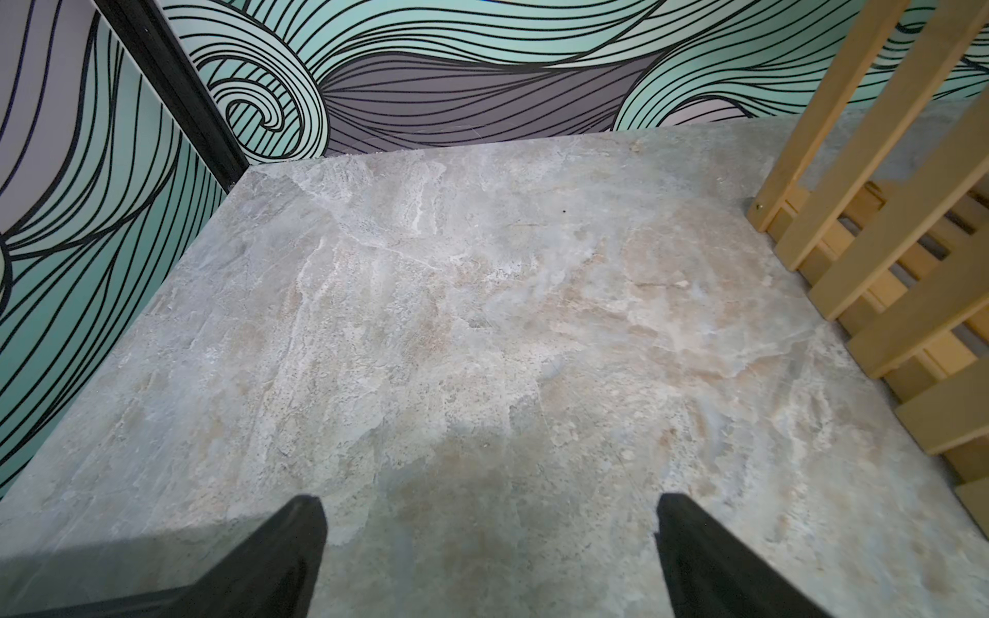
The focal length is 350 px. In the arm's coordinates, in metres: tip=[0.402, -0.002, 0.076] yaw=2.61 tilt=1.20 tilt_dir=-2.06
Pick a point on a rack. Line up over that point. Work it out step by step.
Rack: at (877, 257)
Where the gripper would land: (503, 556)
Offset right in the image ≈ 0.195 m
Offset up in the image ≈ 0.111 m
Image right, in the arm's axes = (cos(yaw), sin(yaw)) = (cos(2.61), sin(2.61)) = (-0.862, 0.507)
Image up, in the arm's axes = (-sin(yaw), cos(yaw)) = (-0.507, -0.862)
Move = offset right × image right + offset up × image up = 0.195 × (-0.862, 0.507) + 0.111 × (-0.507, -0.862) = (-0.224, 0.003) m
Goal = tip + move = (0.402, -0.002) + (-0.224, 0.003) = (0.178, 0.001) m
Distance to move = √((-0.224)² + 0.003²) = 0.224 m
Lined up already (within 0.02 m)? 0.224 ≥ 0.02, so no
